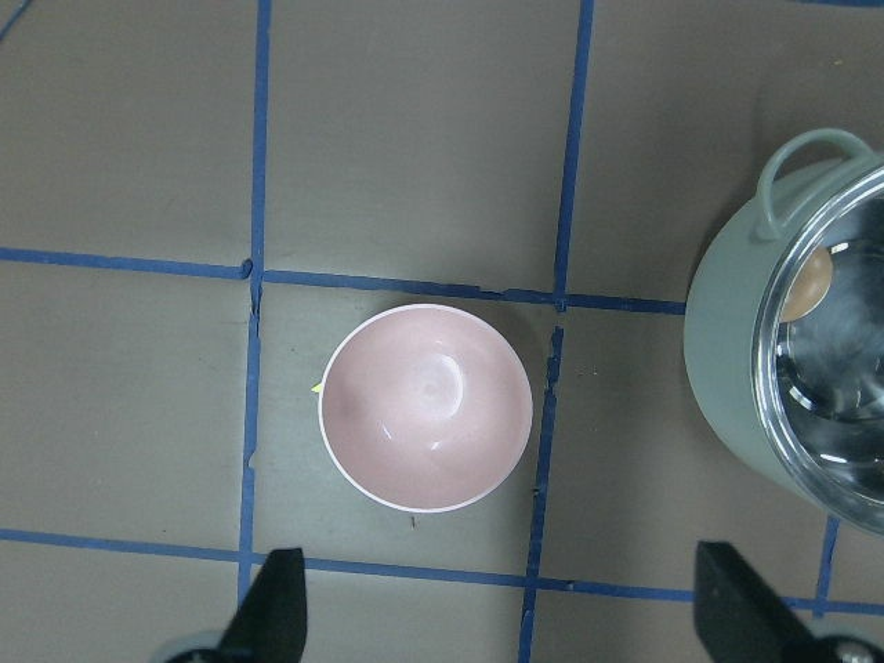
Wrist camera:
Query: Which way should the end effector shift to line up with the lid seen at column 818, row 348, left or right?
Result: Right
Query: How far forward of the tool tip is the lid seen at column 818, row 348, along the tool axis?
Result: 30.4cm
